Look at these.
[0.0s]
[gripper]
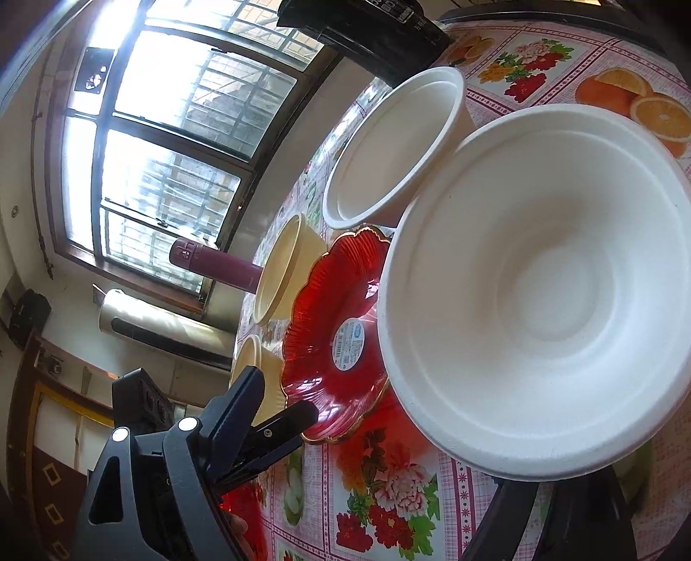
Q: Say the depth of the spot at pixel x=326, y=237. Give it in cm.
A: 34.4cm from the camera.
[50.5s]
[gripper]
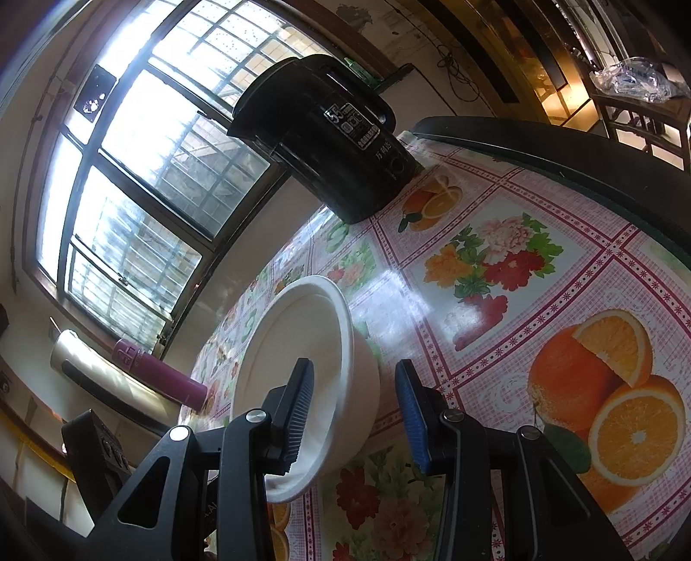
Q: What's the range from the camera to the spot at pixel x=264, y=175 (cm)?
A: It's roughly 115.1cm from the lens.
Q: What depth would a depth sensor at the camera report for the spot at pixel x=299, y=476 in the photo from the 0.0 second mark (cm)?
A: Roughly 21.0cm from the viewpoint.
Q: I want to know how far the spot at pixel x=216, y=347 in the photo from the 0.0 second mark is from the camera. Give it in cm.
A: About 183.3cm.
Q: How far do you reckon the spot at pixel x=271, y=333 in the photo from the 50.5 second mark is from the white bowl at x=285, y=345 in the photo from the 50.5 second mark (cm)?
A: Looks like 1.4cm.
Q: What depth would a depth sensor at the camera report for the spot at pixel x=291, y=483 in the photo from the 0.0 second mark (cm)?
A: Looks like 21.8cm.
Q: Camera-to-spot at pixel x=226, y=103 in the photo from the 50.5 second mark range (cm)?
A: Depth: 92.7cm.
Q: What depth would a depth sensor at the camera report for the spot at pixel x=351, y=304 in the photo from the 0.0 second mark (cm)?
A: 23.1cm from the camera.
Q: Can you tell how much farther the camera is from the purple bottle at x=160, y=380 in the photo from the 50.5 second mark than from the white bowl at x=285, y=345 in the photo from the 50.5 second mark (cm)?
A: The purple bottle at x=160, y=380 in the photo from the 50.5 second mark is farther by 22.2cm.
